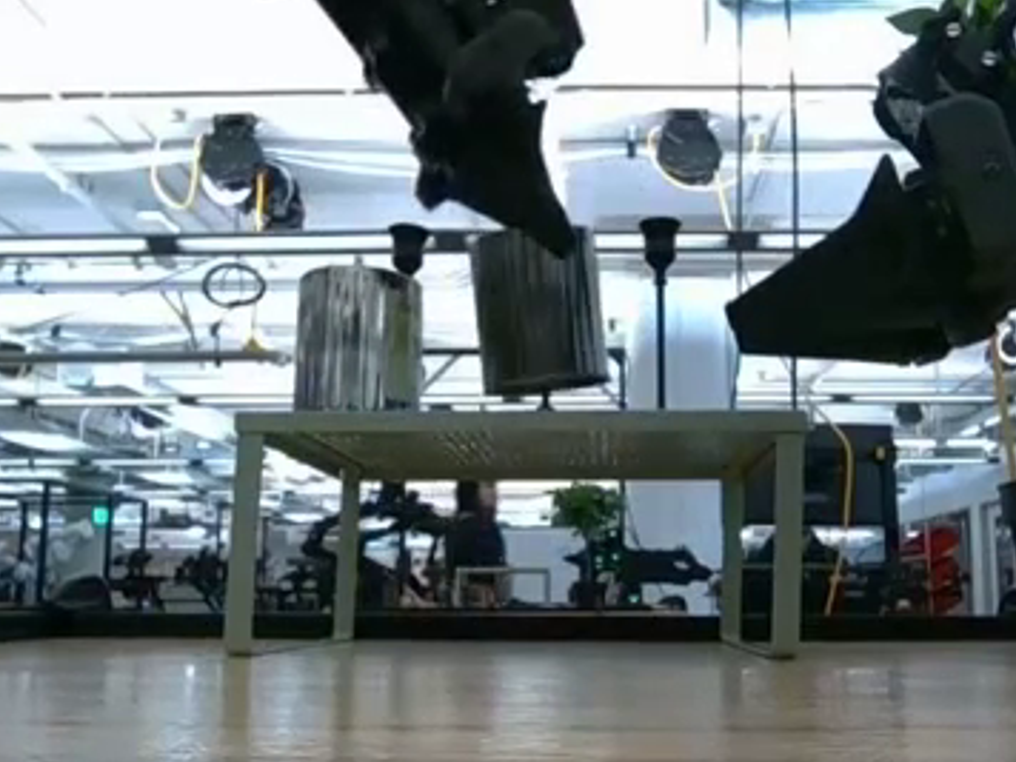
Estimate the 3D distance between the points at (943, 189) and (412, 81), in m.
0.314
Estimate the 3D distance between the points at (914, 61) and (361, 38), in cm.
28.8
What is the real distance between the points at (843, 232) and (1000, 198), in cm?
7.3
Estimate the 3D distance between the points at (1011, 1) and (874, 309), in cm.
11.6
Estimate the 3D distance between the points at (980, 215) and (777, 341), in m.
0.133
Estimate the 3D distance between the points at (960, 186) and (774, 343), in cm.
13.2
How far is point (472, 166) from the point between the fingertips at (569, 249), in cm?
7.3
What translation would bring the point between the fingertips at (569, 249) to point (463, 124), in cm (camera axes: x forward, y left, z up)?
-9.2, 4.7, 3.5
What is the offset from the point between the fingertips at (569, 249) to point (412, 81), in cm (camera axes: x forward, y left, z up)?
-4.5, 8.1, 7.6
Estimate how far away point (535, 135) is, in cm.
50.0
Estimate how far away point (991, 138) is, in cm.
27.6
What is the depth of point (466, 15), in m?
0.486
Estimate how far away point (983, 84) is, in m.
0.278
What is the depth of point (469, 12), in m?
0.486
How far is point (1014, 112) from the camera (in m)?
0.343
